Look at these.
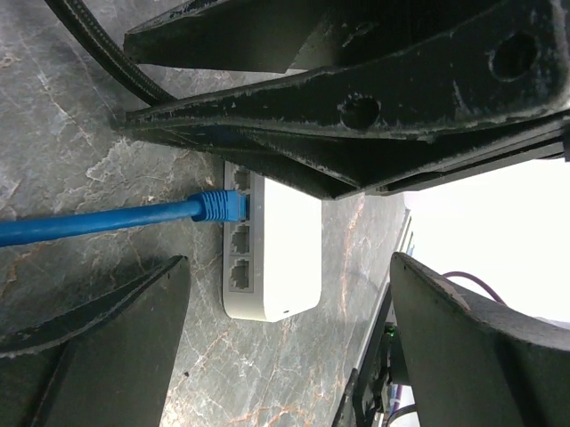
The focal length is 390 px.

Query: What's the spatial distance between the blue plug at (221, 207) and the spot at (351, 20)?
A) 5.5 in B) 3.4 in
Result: B)
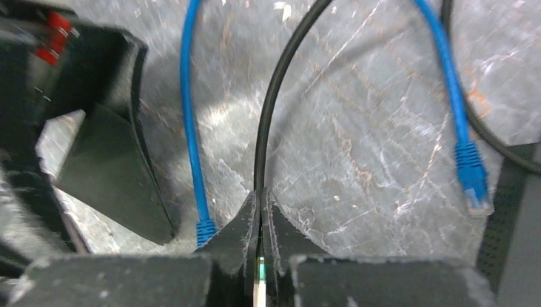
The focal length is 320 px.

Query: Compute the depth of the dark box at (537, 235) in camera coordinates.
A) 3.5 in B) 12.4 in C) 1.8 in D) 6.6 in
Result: D)
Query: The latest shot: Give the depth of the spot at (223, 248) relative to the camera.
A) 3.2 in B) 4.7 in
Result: A)
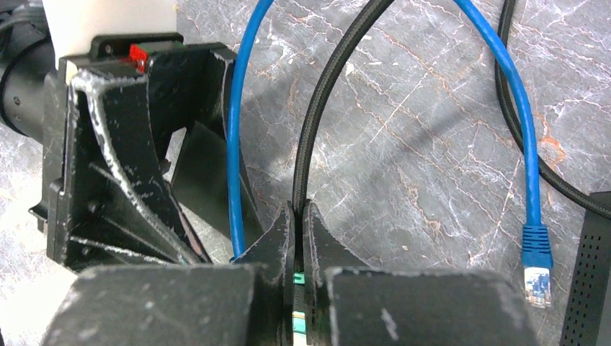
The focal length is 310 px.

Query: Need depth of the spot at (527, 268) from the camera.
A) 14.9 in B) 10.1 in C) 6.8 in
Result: C)
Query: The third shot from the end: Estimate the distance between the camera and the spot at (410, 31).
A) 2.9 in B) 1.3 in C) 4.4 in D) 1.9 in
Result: C)
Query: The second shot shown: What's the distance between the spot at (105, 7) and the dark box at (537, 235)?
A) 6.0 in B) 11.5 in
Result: B)
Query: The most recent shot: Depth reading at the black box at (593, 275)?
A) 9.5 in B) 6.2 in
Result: B)
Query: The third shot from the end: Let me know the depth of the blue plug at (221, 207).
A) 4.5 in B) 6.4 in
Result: B)
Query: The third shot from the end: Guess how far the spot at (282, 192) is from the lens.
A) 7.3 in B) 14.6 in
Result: A)
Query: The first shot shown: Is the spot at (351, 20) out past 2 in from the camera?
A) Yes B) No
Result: A)
